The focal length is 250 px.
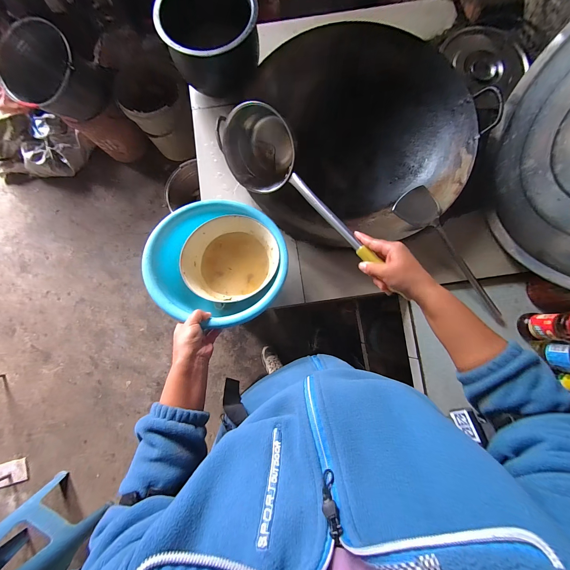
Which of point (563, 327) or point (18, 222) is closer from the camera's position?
point (563, 327)

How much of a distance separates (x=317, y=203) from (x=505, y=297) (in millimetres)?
553

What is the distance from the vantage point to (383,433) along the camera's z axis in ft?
0.757

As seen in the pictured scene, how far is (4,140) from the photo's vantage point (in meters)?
1.508

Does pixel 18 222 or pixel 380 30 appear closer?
pixel 380 30

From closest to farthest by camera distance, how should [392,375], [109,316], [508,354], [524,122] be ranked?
[508,354]
[524,122]
[392,375]
[109,316]

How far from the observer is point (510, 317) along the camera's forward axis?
0.618 metres

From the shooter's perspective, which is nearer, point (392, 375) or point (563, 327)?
point (563, 327)

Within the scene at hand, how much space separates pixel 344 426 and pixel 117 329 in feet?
5.111

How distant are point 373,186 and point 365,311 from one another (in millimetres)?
553

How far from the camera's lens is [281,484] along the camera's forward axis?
219 millimetres

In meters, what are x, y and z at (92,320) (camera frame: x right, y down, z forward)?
(-1.112, 0.203, 1.431)

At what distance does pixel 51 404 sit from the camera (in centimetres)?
138.0

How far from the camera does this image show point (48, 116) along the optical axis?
1.417 m

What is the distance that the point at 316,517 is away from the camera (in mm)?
190

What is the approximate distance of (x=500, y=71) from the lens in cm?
64.1

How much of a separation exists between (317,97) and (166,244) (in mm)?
584

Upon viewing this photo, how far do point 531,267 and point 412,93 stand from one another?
1.789 ft

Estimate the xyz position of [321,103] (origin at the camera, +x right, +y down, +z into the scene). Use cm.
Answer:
(10.4, -51.5, 70.4)

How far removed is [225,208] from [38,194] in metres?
1.790

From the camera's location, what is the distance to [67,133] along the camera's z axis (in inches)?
57.74

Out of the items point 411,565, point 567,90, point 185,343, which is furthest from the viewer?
point 567,90

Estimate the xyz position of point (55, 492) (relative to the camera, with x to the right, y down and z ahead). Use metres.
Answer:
(-1.191, 1.081, 1.289)
